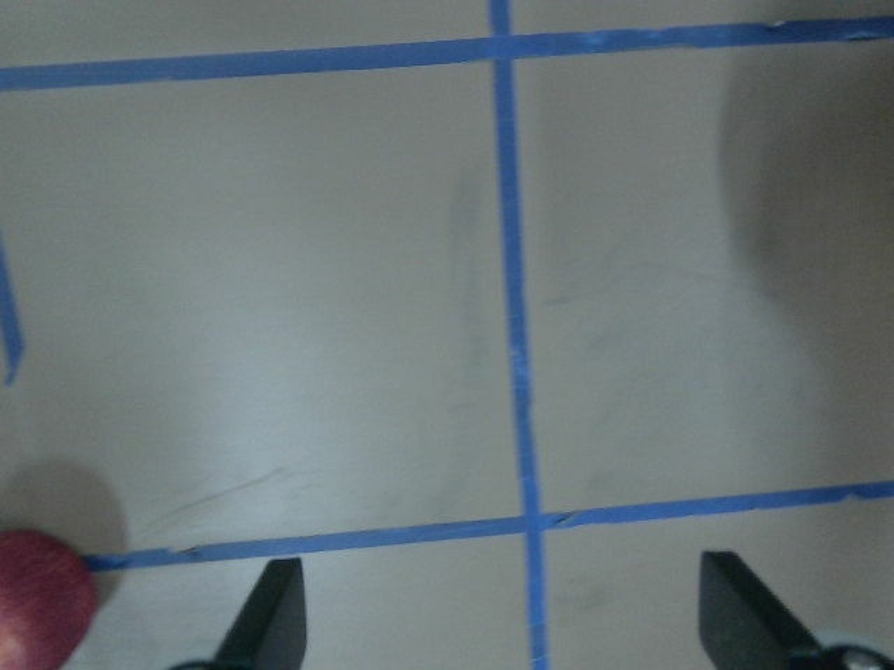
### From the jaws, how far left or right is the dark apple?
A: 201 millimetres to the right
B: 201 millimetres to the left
B: 201 millimetres to the left

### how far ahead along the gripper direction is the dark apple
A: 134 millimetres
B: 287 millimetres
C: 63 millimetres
A: 134 millimetres

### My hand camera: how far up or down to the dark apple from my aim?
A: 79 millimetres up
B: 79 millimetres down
B: 79 millimetres down

